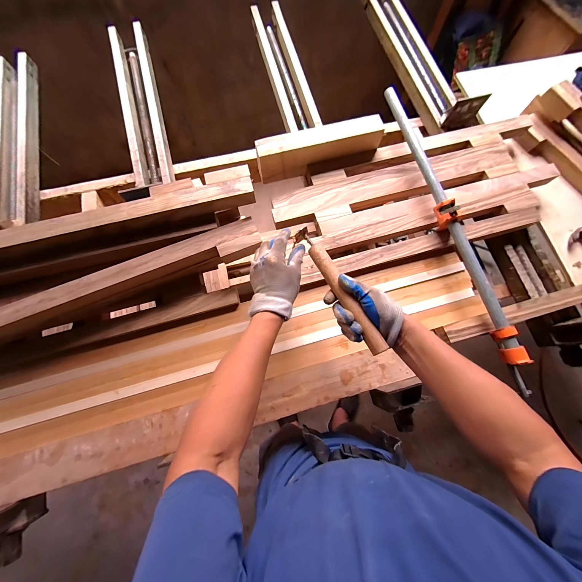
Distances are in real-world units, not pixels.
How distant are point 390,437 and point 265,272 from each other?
43.4cm

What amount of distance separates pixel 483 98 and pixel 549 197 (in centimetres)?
38.8

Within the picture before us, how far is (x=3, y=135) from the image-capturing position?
81.9 centimetres

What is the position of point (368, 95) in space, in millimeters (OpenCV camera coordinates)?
(571, -1434, 1817)

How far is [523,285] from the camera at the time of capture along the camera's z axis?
0.70m

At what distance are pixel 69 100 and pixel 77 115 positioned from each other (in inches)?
2.86

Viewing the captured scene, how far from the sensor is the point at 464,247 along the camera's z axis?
60.5 centimetres

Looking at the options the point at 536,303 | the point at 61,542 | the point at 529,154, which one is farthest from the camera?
the point at 61,542

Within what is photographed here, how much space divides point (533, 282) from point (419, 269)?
1.138ft

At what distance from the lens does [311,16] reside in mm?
1470

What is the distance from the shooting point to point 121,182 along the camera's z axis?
2.752ft

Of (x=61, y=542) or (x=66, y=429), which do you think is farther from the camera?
(x=61, y=542)

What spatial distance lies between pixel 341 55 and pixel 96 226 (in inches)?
76.52

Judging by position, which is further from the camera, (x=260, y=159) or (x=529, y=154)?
(x=529, y=154)

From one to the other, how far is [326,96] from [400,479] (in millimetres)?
2395

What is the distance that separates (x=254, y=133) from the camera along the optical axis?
5.842ft

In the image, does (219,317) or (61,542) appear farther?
(61,542)

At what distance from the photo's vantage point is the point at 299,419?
1.36 meters

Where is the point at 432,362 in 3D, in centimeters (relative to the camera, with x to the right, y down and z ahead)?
(22.3, 11.3, 39.1)

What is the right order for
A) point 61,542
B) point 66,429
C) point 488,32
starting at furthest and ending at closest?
point 488,32 > point 61,542 > point 66,429

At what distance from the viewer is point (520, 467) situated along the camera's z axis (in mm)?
314

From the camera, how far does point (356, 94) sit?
1.86m

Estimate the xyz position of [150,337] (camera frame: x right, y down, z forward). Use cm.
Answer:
(-35.3, 11.8, 62.4)
